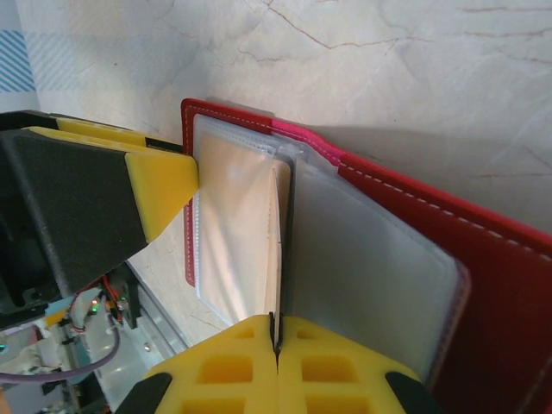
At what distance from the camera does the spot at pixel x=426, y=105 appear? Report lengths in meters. 0.081 meters.
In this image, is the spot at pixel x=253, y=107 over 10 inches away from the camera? No.
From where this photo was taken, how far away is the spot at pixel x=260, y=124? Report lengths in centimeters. 12.5 centimeters.
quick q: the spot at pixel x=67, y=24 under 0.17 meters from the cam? No.
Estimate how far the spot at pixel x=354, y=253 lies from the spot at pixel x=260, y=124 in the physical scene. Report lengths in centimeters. 5.8 centimeters.
